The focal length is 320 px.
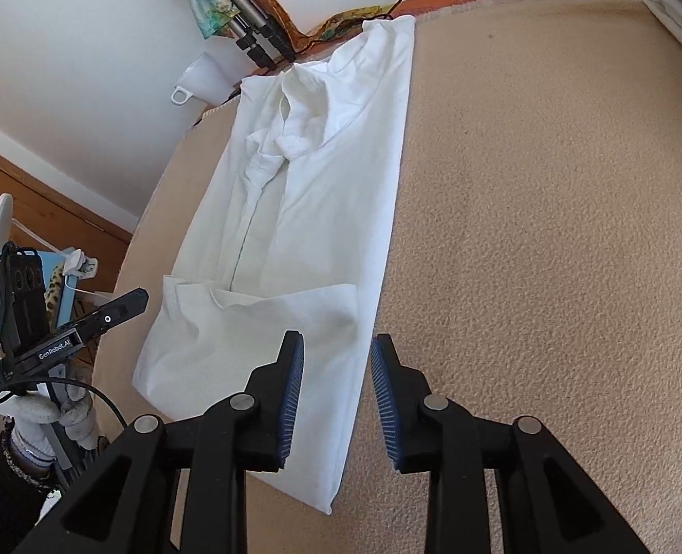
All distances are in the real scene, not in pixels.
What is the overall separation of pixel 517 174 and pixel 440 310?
0.278ft

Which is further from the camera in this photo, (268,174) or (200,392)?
(268,174)

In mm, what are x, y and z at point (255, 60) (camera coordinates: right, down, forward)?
(-135, -345, 407)

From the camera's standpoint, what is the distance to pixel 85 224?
4.191 feet

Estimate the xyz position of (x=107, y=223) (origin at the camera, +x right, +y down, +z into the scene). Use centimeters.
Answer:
(-131.2, -28.8, 140.8)

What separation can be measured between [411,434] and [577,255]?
0.11 m

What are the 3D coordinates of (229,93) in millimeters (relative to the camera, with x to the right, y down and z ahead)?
(-205, -340, 492)

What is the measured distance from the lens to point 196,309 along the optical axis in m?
0.21

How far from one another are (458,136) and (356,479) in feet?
0.67

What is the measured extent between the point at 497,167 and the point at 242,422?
170mm

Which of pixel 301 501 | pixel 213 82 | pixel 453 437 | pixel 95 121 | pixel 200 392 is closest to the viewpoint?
pixel 453 437

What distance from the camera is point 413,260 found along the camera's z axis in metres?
0.16

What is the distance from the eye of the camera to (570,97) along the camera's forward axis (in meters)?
0.14

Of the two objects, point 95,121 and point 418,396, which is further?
point 95,121

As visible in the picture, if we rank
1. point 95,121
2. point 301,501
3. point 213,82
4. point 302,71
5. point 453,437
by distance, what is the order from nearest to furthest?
point 453,437 < point 301,501 < point 302,71 < point 213,82 < point 95,121

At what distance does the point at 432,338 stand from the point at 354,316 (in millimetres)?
40

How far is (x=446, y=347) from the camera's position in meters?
0.14

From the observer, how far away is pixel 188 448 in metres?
0.06

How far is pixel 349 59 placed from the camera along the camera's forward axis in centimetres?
25.7

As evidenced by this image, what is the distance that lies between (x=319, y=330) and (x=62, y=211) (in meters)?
1.78

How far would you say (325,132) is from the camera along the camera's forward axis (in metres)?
0.22

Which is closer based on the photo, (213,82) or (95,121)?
(213,82)

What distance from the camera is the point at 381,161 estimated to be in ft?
0.62
